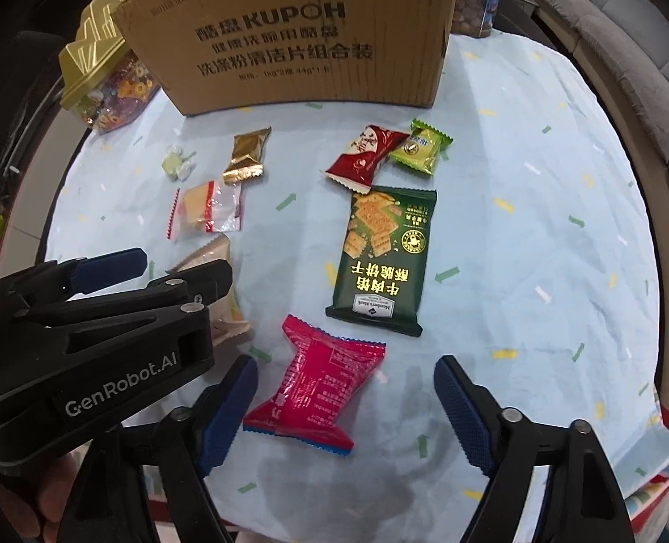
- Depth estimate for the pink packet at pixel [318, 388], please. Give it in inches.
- 4.5 in
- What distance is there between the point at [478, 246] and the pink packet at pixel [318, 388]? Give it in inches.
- 4.8 in
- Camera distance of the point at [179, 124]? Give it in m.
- 0.217 m
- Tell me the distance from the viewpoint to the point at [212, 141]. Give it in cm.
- 20.1 cm
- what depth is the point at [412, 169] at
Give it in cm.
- 16.9 cm
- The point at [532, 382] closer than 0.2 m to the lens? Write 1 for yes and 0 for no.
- 1
